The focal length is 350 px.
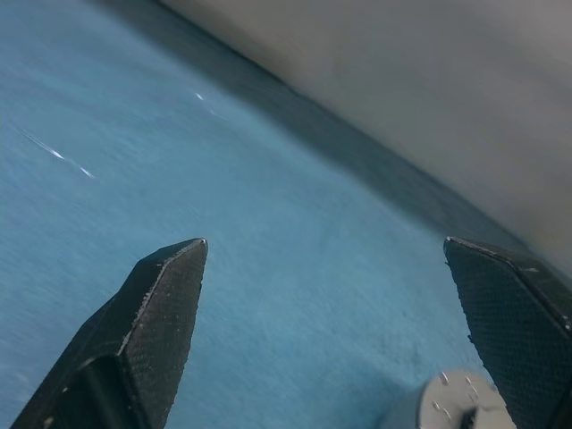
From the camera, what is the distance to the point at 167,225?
202 mm

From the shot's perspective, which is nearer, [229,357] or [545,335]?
[545,335]

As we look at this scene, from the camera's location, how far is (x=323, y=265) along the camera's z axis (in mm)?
255

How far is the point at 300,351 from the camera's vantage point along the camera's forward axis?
0.600 ft

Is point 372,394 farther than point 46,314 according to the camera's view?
Yes

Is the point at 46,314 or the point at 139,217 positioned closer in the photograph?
the point at 46,314

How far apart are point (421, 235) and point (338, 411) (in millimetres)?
277

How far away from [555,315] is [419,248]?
322mm

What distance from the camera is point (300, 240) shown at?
10.43 inches

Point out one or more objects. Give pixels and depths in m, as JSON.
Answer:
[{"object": "lid", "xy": [451, 407], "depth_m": 0.166}]

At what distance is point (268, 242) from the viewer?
241 mm

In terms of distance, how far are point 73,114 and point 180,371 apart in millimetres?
220

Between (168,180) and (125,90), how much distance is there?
121 mm

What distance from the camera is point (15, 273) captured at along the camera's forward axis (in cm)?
13.7

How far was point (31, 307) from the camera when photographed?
131mm

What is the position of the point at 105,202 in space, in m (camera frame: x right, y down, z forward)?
(-0.100, -0.008, 0.190)

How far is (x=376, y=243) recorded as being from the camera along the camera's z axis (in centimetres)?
32.8

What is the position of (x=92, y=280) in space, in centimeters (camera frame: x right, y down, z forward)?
(-8.6, 2.8, 15.2)
